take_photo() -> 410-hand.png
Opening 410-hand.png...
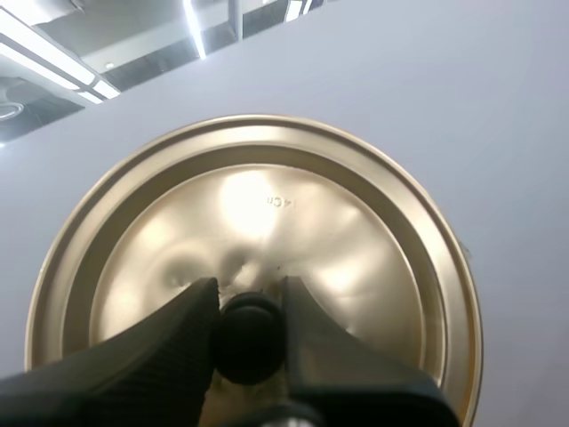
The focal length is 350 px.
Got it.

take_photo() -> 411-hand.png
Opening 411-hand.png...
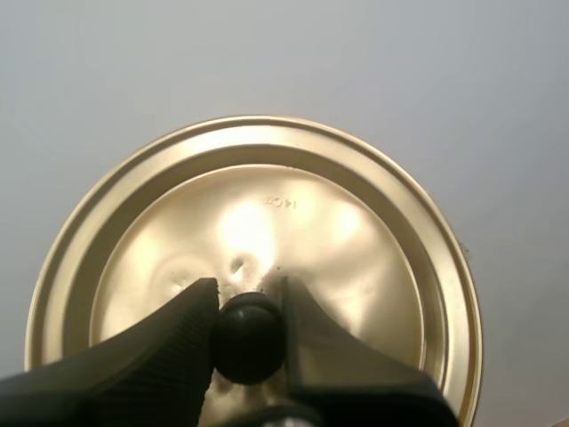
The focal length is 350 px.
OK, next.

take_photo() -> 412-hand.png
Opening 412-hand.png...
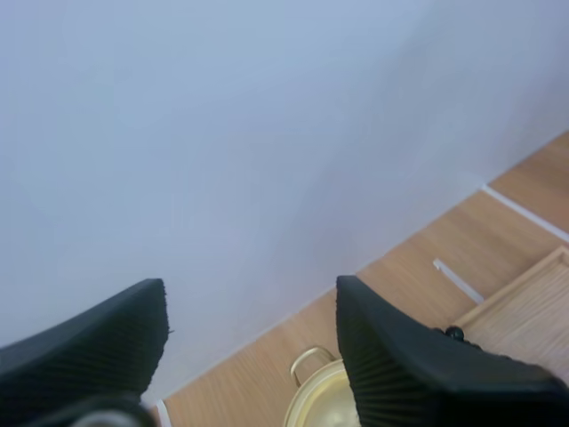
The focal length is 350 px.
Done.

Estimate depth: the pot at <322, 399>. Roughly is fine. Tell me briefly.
Looks like 38 cm.
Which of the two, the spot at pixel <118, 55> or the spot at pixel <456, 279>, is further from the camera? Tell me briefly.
Probably the spot at pixel <456, 279>.
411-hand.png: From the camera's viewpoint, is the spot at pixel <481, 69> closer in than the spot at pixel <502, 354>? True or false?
true
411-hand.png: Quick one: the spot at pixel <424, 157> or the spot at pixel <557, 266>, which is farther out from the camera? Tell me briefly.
It would be the spot at pixel <557, 266>.
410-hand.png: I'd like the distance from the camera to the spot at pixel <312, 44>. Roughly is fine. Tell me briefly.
Its depth is about 36 cm.
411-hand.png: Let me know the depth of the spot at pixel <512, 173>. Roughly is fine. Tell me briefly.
Its depth is about 35 cm.
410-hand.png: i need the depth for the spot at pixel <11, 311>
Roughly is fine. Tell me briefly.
It's 34 cm away.
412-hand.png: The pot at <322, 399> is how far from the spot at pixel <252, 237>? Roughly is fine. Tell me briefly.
Roughly 20 cm.
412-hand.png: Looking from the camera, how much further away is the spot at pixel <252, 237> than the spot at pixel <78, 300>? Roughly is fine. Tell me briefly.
7 cm behind.
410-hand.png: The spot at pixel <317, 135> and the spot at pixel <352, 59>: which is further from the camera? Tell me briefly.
The more distant is the spot at pixel <352, 59>.
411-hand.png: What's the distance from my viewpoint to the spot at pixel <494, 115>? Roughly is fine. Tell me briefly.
Somewhere near 32 cm.
